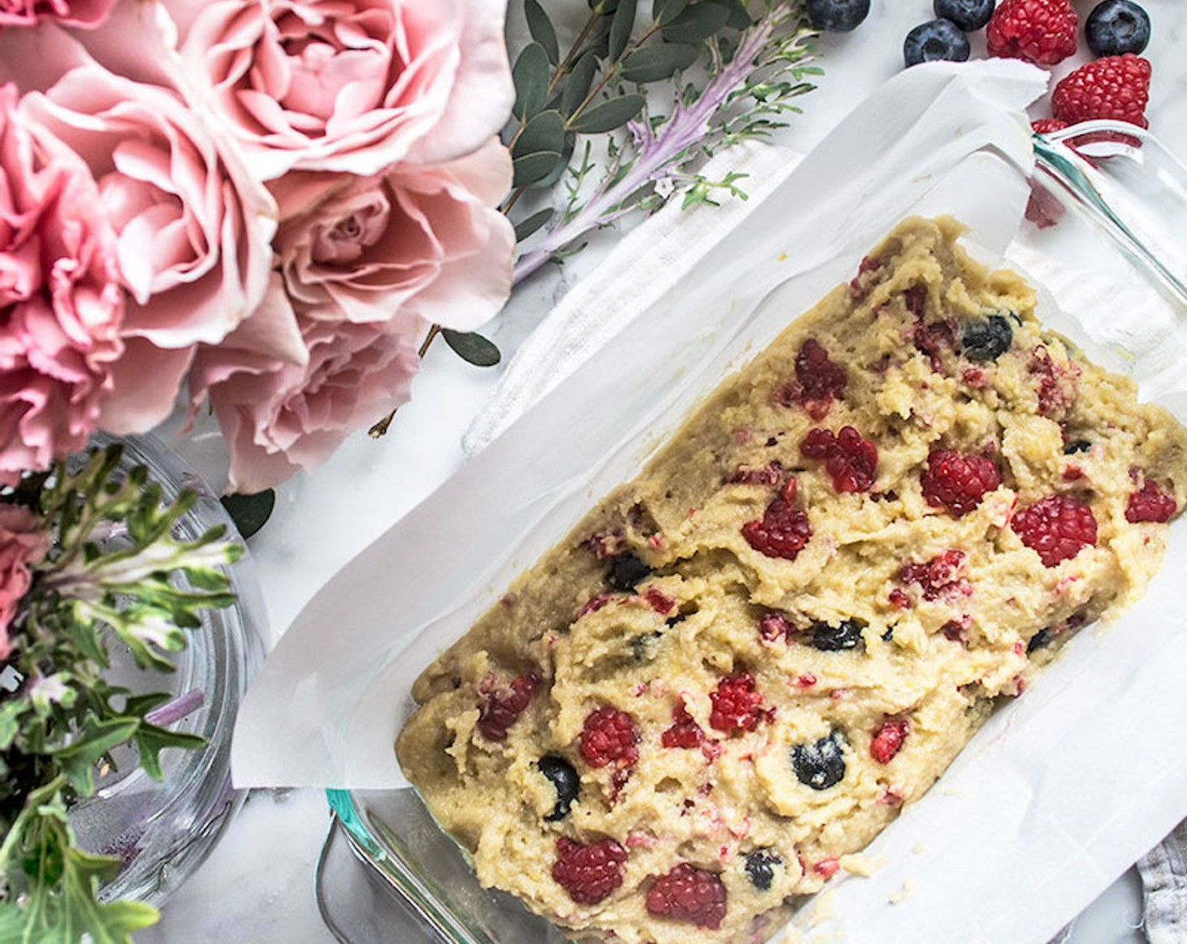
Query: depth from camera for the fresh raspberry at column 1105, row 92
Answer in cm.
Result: 52.3 centimeters.
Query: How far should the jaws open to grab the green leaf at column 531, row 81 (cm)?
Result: 0.8 centimeters.
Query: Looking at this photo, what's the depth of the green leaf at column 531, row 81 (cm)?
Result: 50.4 centimeters.
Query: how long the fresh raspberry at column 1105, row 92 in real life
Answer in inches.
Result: 0.9 inches.
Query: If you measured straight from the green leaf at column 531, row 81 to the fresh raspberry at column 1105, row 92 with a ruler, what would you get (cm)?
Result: 13.5 centimeters.
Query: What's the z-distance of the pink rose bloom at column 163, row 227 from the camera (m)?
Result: 0.377 meters.
